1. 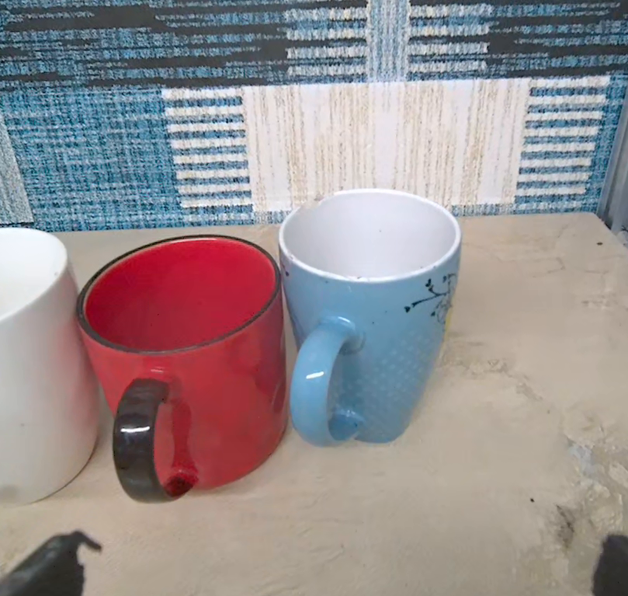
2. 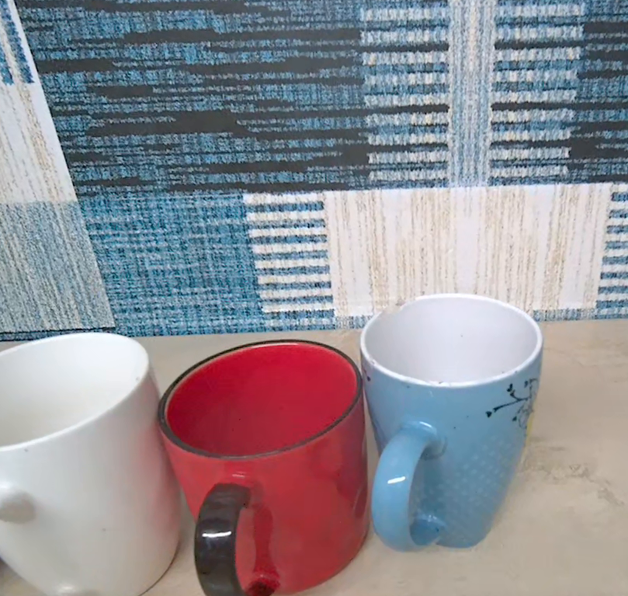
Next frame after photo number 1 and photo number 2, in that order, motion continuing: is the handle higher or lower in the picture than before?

Lower

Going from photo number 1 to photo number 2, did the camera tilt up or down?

Up

